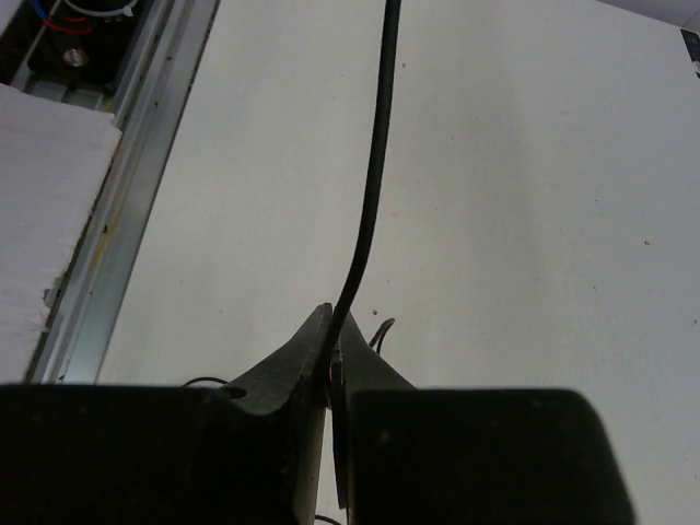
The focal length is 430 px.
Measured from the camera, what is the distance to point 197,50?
429 millimetres

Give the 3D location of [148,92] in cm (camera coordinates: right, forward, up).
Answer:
(-18.7, 39.3, 16.3)

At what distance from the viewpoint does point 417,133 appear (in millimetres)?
444

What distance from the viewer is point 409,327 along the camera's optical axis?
355mm

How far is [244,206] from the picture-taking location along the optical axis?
36.4cm

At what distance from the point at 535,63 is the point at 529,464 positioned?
0.625 metres

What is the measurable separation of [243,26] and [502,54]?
318 mm

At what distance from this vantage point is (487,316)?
37.7 cm

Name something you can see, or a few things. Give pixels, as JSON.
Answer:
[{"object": "cord", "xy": [372, 185]}]

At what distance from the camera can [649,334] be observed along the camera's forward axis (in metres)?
0.412

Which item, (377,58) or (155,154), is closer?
(155,154)

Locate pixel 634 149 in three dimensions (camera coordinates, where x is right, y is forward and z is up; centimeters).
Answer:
(35.1, 52.2, 14.8)

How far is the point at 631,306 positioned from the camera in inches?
16.55

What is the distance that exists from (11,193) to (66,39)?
0.527ft

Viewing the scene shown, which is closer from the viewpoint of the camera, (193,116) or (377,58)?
(193,116)

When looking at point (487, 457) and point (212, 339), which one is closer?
point (487, 457)

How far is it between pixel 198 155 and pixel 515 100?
369 mm

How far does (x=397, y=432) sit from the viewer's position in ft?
0.104
